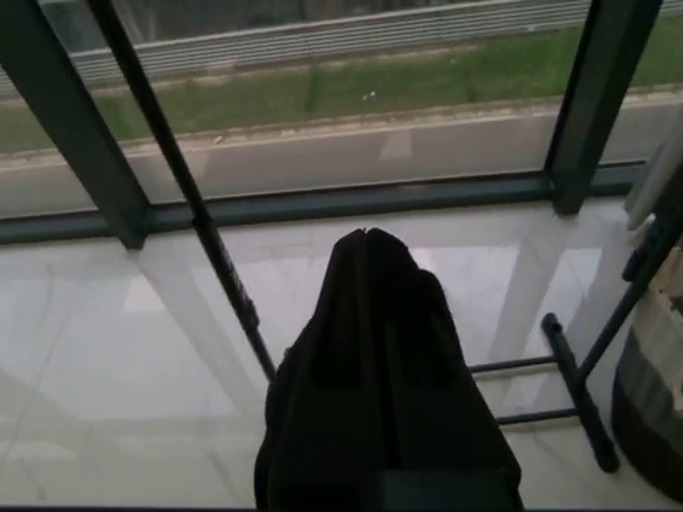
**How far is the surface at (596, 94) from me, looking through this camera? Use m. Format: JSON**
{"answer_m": 1.236}

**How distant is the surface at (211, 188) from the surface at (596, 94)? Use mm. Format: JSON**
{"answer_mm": 1145}

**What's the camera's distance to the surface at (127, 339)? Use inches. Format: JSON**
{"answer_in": 50.5}

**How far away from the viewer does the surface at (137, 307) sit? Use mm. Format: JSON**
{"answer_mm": 1342}

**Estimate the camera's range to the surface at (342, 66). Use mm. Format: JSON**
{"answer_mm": 1200}

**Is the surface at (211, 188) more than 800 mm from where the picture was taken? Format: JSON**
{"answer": true}

